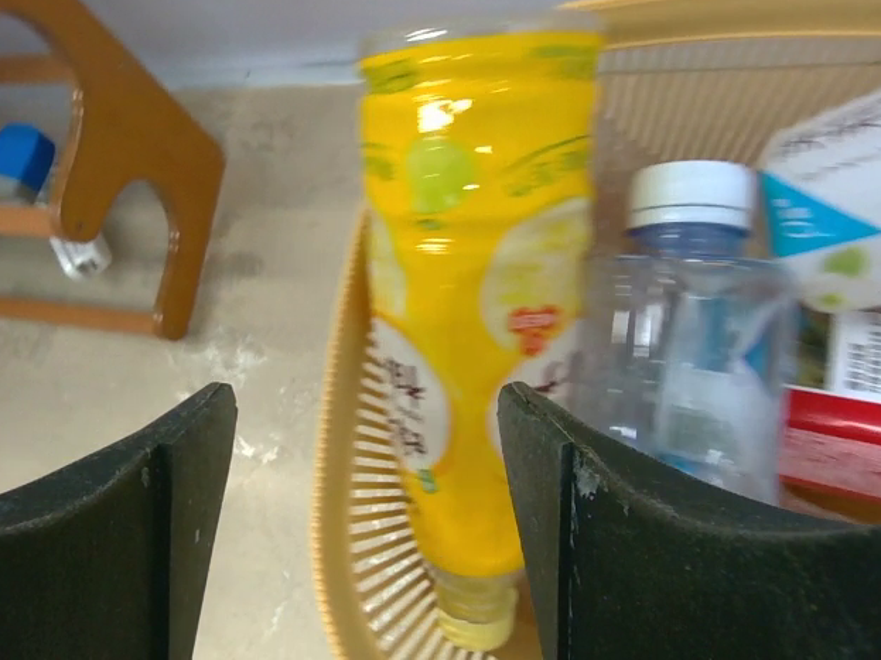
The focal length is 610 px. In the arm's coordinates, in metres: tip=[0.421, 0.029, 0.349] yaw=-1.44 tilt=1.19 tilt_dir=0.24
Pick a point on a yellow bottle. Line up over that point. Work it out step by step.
Yellow bottle: at (478, 98)
Going straight down, the gripper lands at: (402, 416)
Offset right in the image ≈ 0.033 m
Offset up in the image ≈ 0.071 m
Image right, in the arm's axes = (cos(yaw), sin(yaw)) = (cos(-1.44), sin(-1.44)) = (0.130, -0.991)
Image up, in the arm's axes = (-sin(yaw), cos(yaw)) = (0.991, 0.130)
Move = offset right × image right + offset up × image up = 0.033 × (0.130, -0.991) + 0.071 × (0.991, 0.130) = (0.075, -0.023) m
Goal = tip + move = (0.421, 0.029) + (0.075, -0.023) = (0.496, 0.006) m
Length of the move = √(0.075² + (-0.023)²) = 0.078 m
Lined up to begin with (within 0.02 m)? 0.078 ≥ 0.02, so no
